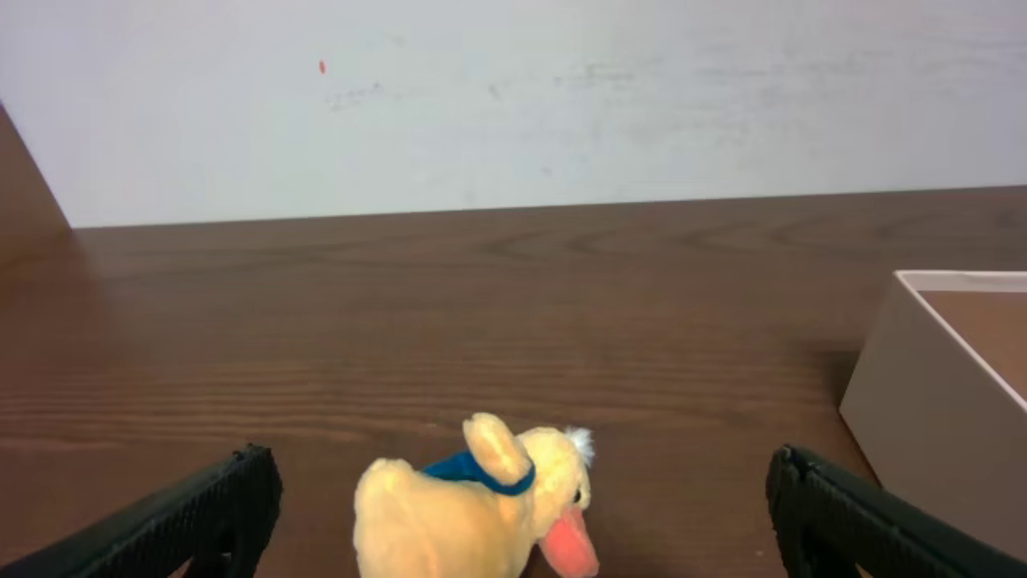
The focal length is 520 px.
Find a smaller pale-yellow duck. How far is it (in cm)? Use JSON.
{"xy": [454, 519], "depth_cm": 20.8}
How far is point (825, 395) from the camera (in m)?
0.34
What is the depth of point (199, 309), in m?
0.46
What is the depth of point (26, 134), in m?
0.56
